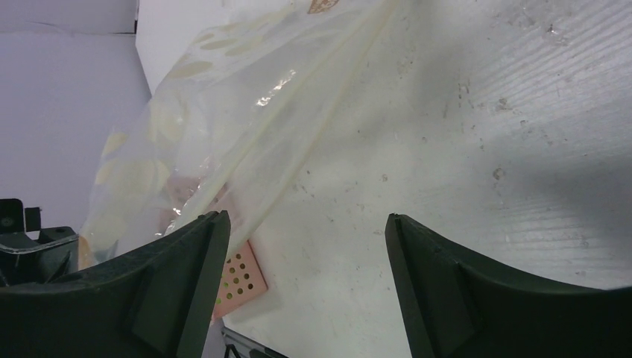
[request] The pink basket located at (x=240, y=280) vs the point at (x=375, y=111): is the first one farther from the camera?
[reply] Yes.
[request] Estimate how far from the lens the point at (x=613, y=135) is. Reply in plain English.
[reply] That's 0.123 meters.
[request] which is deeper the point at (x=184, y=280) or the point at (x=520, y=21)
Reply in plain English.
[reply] The point at (x=520, y=21), it's more distant.
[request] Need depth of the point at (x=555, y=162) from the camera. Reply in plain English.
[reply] About 0.141 meters.
